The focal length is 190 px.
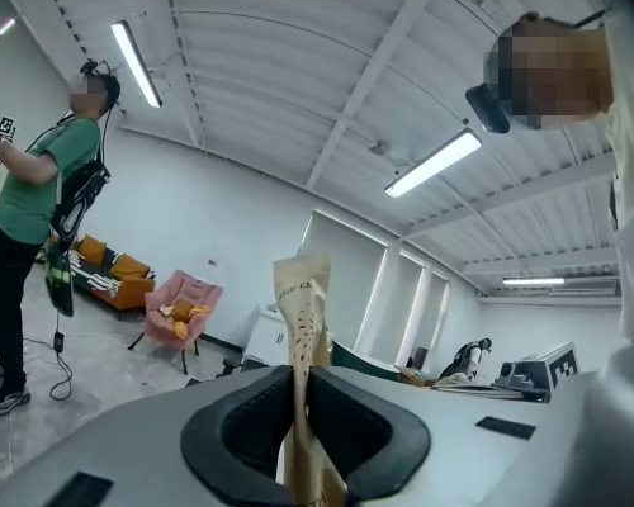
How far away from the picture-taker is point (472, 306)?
406.7 cm

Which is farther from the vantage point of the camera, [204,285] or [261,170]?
[261,170]

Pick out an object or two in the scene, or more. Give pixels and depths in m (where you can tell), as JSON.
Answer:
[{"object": "green shirt", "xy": [42, 186]}, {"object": "white ribbed ceiling", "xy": [274, 98], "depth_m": 1.791}, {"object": "orange sofa", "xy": [109, 279]}, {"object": "pink armchair", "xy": [199, 292], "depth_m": 2.017}]

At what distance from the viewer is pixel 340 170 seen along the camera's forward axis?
8.779 feet

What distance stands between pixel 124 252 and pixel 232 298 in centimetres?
192.7

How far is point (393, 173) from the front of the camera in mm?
2354

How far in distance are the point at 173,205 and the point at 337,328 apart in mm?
3382

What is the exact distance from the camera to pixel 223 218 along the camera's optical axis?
274.1 cm

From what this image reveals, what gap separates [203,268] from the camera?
225.9 cm

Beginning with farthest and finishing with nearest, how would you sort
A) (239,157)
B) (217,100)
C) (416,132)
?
(239,157) → (217,100) → (416,132)

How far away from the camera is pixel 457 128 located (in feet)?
4.675

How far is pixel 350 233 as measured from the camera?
3451 millimetres

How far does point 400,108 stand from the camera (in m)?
1.499

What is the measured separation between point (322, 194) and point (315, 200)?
271 millimetres

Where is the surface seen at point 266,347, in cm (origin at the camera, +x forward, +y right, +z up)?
(214.0, -61.2, -117.0)

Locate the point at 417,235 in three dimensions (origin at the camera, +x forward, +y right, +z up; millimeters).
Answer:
(3152, 1746, 337)

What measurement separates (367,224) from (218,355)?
324.5cm
